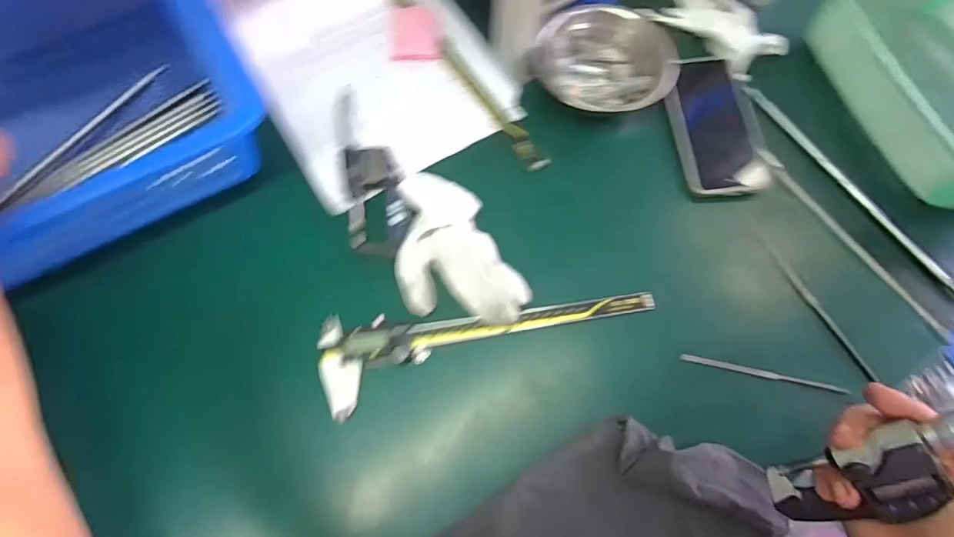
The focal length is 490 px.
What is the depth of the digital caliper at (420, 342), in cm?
42.2
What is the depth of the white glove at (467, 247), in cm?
43.5
